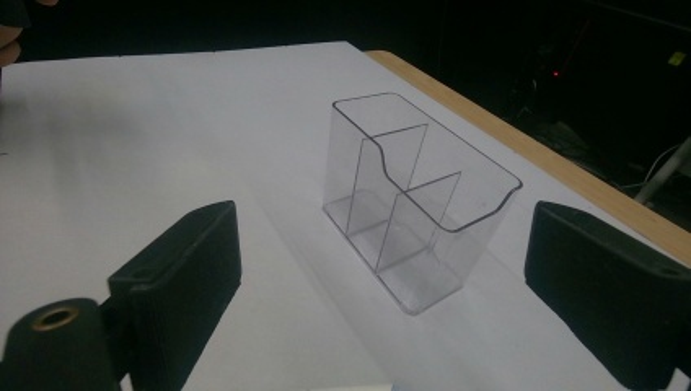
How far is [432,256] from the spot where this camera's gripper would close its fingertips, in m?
0.11

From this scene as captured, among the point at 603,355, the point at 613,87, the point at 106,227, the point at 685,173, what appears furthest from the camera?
the point at 613,87

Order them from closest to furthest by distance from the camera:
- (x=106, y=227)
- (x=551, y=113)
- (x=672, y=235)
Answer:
(x=106, y=227)
(x=672, y=235)
(x=551, y=113)

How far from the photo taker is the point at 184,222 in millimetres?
80

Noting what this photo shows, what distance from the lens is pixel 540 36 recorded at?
174.5 centimetres

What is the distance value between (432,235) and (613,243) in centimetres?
12.9

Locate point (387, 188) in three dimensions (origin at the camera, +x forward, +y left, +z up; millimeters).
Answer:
(224, -26, 4)

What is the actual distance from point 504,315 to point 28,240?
0.35 meters

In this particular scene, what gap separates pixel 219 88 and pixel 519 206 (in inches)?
15.54

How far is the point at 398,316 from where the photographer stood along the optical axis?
246 mm

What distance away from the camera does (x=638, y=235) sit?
35.2 cm

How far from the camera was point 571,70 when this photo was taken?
6.358ft

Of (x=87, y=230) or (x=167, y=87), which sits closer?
(x=87, y=230)

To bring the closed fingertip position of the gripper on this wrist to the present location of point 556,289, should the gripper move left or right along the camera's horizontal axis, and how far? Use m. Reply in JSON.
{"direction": "right", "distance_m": 0.042}

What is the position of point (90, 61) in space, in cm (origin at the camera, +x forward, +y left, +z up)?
(48.0, 34.8, 18.4)

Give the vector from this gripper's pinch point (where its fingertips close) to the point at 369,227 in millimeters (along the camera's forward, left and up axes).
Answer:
(145, -8, -17)

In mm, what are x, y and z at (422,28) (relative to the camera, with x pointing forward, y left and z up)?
(1441, -317, 681)

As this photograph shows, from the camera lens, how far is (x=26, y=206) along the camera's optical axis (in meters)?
0.28

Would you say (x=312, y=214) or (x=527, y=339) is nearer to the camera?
(x=527, y=339)

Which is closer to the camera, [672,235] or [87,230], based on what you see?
[87,230]

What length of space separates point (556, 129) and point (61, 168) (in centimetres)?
233.5

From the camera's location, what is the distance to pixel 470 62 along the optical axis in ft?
5.70

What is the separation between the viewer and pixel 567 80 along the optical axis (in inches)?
77.29

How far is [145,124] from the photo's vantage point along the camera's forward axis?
1.256 ft

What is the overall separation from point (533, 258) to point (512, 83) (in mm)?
1839

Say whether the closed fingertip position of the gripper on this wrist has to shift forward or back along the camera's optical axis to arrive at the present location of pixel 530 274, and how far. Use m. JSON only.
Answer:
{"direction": "back", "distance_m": 0.018}

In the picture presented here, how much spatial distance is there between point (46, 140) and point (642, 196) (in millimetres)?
1929
